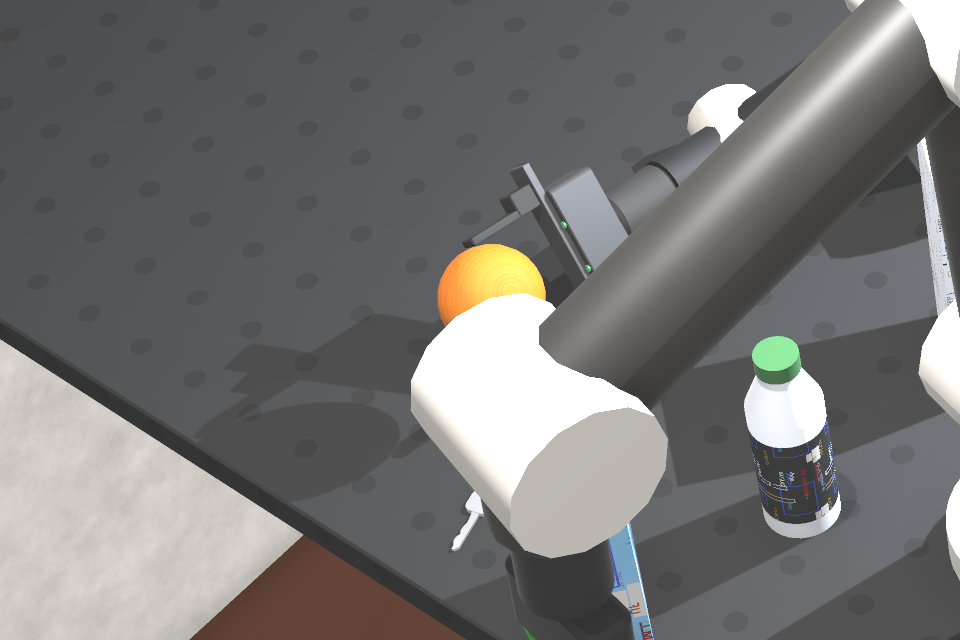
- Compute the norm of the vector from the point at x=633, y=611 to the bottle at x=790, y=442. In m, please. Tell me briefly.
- Best guess: 0.15 m.
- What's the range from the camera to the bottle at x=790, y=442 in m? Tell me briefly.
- 2.24 m, roughly.
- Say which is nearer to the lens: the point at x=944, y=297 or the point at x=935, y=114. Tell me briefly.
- The point at x=935, y=114, I think.
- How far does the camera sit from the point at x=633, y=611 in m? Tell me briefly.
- The camera is 2.24 m from the point at x=633, y=611.
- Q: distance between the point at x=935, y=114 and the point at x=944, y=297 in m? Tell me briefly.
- approx 0.46 m
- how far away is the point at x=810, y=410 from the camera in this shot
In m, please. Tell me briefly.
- Estimated at 2.23 m.
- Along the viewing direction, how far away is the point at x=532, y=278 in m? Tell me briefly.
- Around 2.34 m.
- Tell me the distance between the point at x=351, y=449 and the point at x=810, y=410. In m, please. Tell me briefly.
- I get 0.36 m.
